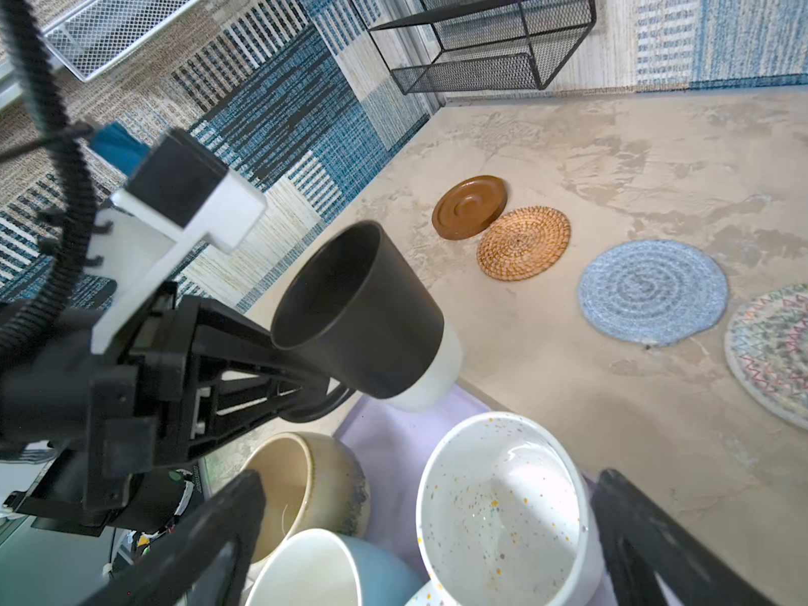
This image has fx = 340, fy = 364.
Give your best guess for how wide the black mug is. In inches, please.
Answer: around 3.0 in
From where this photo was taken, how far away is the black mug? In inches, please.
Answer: around 6.9 in
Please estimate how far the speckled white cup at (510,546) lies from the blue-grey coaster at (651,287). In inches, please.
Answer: around 8.8 in
